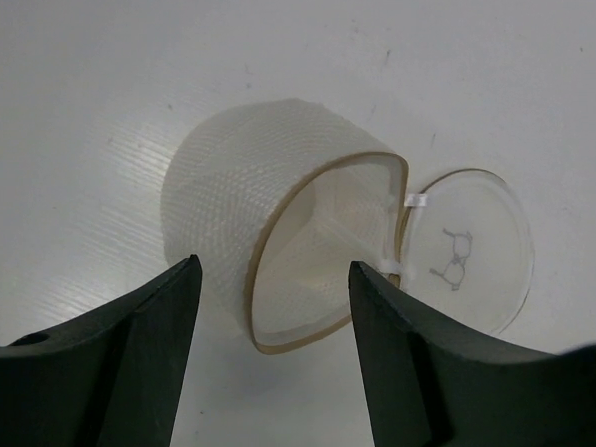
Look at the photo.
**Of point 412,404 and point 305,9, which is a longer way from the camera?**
point 305,9

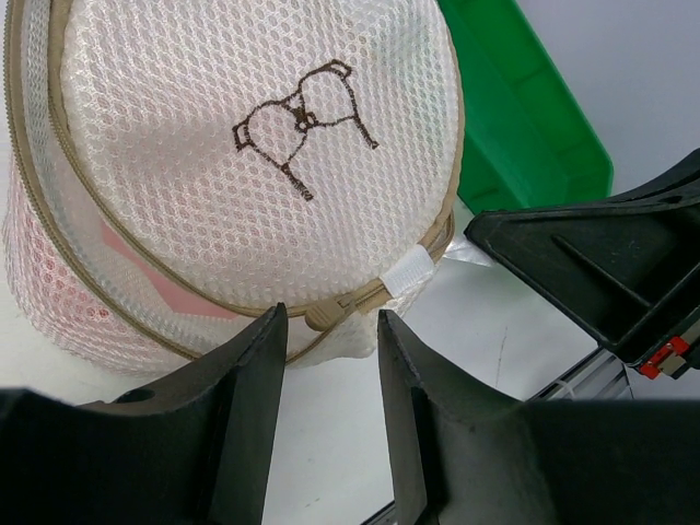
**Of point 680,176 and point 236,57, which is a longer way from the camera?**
point 680,176

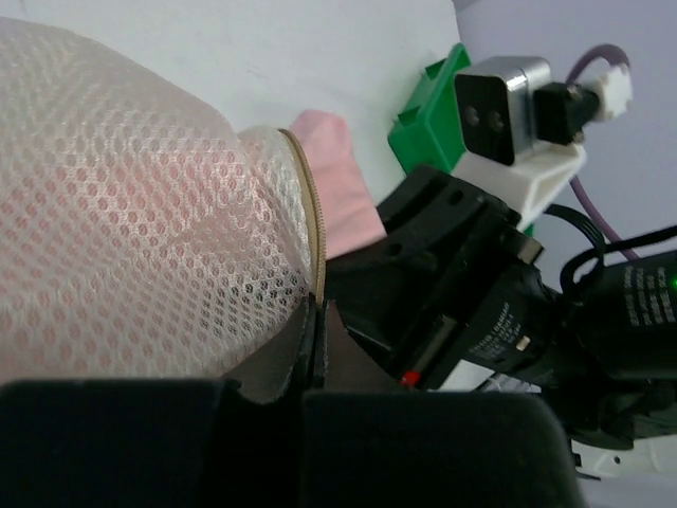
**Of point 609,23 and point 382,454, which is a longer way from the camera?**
point 609,23

